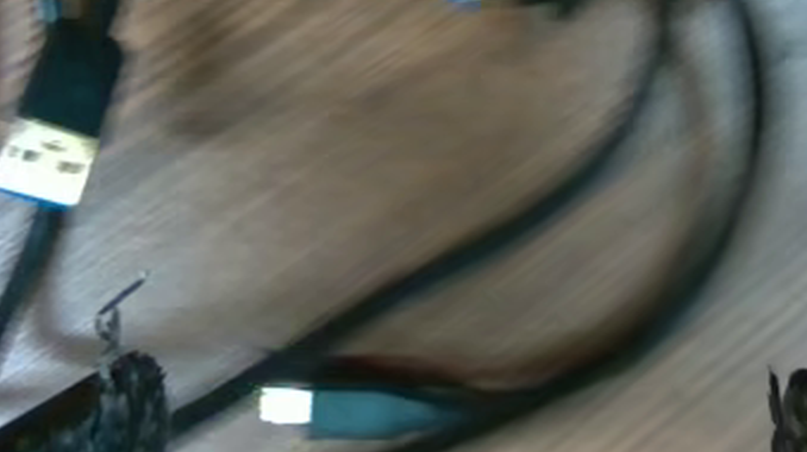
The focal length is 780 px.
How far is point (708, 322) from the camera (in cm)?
19.8
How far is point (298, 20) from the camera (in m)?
0.17
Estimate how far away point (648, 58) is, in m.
0.19
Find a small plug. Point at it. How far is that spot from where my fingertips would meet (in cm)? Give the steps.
Where the fingertips would meet: pixel (474, 401), depth: about 9.5 cm
Small plug: pixel (44, 162), depth: about 12.4 cm
Ahead = object depth - fingertip depth = 12.4 - 9.5 = 2.9 cm
Right of the fingertips: about -7.0 cm
Down from the fingertips: about -2.8 cm
Straight-line distance = sqrt(ahead^2 + right^2 + down^2) = sqrt(2.9^2 + (-7.0)^2 + (-2.8)^2) = 8.1 cm
